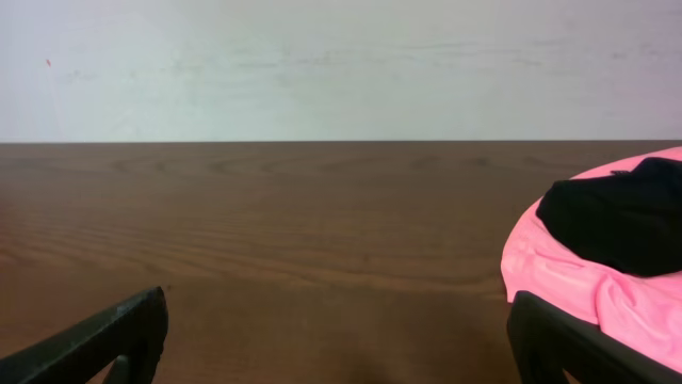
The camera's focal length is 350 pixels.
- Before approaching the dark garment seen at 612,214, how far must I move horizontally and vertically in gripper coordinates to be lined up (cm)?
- It's 28.5 centimeters right and 10.1 centimeters down.
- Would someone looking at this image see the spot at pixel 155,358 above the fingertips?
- No.
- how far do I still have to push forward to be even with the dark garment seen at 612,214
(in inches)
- 9.7 inches ahead.
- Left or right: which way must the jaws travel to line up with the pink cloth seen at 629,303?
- Right, I think.
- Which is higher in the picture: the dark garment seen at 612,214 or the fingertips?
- The dark garment seen at 612,214 is higher in the picture.
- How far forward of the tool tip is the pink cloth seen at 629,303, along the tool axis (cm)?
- I'd say 15.0 centimeters.
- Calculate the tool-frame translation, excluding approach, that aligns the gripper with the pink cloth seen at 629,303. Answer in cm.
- It's 24.1 centimeters right and 13.2 centimeters down.
